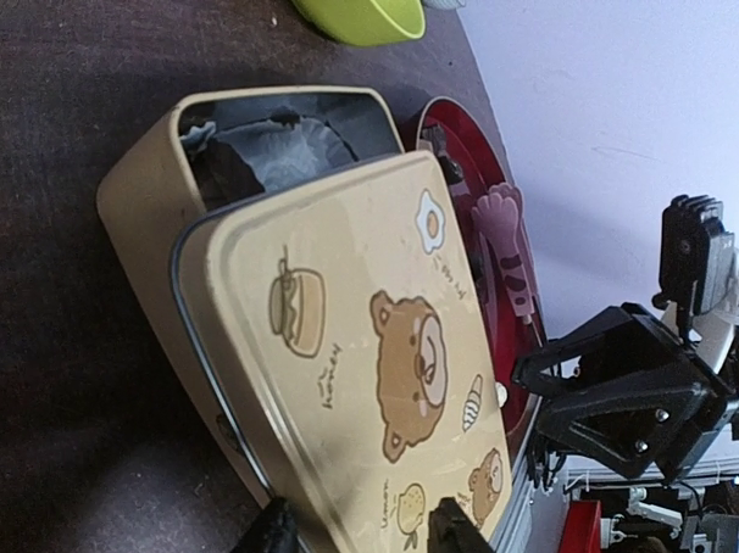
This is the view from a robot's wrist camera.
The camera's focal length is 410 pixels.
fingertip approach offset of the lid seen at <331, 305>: 3 centimetres
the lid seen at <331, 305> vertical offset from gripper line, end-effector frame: up: 5 centimetres
